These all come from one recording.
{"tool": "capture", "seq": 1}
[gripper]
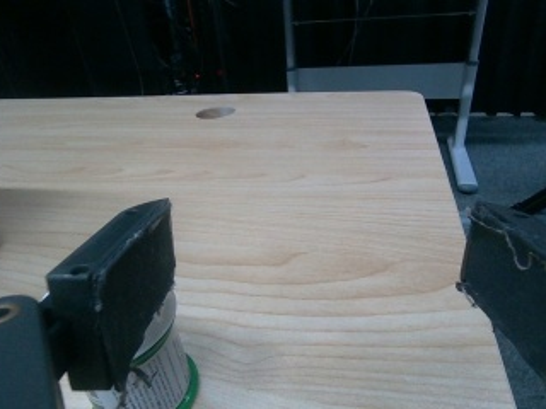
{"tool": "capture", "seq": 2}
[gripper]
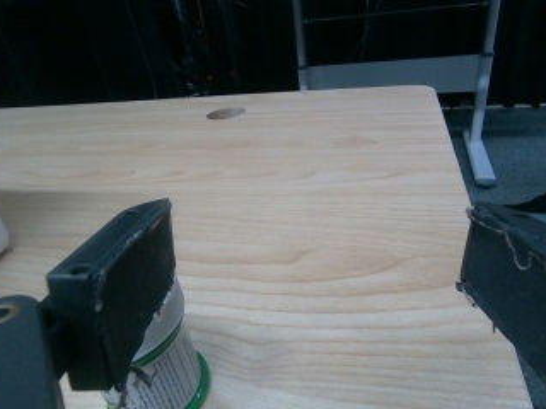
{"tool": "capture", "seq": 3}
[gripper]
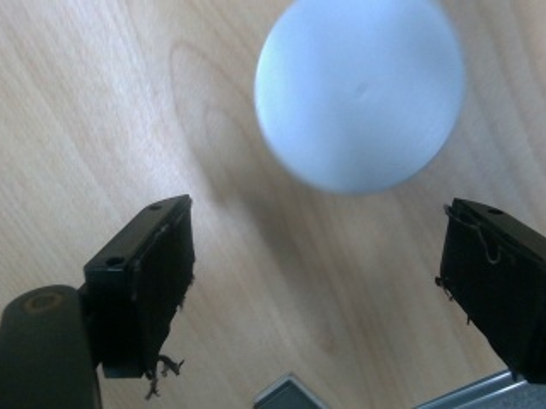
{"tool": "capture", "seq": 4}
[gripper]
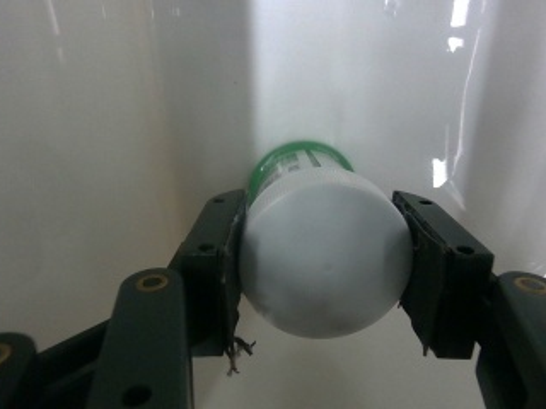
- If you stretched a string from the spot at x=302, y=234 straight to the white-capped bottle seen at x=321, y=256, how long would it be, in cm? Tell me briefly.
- It's about 0.6 centimetres.
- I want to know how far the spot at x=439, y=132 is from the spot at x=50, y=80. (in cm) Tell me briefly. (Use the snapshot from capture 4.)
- The distance is about 13.5 centimetres.
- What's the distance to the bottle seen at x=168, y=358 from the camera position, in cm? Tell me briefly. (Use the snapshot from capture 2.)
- The depth is 12.6 centimetres.
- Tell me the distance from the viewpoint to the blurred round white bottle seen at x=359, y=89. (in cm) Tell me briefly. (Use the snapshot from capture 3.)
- 7.0 centimetres from the camera.
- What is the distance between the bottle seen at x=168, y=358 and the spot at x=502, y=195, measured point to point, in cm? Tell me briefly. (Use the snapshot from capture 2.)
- It's about 152.1 centimetres.
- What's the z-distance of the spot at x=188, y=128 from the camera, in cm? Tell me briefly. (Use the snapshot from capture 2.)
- The camera is 43.6 centimetres from the spot at x=188, y=128.
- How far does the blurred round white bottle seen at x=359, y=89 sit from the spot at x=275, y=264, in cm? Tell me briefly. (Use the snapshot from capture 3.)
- approx 8.3 centimetres
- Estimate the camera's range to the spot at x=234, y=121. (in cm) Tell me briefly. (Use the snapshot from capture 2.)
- It's about 43.5 centimetres away.
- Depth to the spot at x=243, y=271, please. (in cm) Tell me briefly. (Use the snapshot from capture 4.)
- It's 8.4 centimetres away.
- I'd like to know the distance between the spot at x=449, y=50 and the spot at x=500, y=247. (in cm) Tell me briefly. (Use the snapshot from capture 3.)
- 4.1 centimetres
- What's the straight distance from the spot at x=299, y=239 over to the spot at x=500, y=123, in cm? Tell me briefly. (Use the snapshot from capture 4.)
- Best guess: 9.6 centimetres.
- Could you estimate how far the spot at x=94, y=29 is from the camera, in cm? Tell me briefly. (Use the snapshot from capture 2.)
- Looks like 182.5 centimetres.
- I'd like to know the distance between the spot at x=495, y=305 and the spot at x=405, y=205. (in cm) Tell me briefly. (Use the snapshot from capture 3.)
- Straight line: 6.0 centimetres.
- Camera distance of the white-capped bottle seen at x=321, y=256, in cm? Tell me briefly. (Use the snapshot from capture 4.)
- Depth: 7.9 centimetres.
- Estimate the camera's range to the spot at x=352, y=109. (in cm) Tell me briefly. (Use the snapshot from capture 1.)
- About 43.1 centimetres.
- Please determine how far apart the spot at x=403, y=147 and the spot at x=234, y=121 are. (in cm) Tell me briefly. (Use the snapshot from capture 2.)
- Roughly 20.2 centimetres.
